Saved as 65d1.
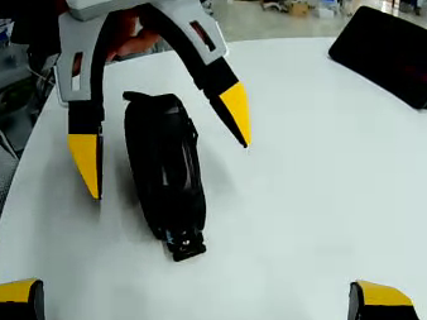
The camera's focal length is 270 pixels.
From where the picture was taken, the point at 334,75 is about 15.9 in away.
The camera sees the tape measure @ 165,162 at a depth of 6.9 in.
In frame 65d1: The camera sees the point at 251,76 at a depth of 15.9 in.
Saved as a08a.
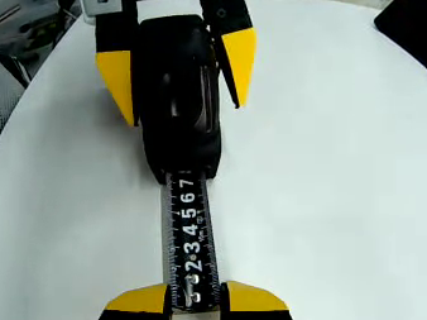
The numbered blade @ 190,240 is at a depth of 5.2 in.
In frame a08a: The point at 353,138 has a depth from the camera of 7.7 in.
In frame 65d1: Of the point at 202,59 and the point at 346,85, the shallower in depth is the point at 202,59.
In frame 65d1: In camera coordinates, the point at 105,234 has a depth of 7.9 in.
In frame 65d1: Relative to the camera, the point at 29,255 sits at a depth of 7.0 in.
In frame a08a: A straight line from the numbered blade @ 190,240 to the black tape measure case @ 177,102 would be 2.8 in long.
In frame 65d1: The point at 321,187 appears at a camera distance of 8.8 in.
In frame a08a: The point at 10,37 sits 47.9 in from the camera.
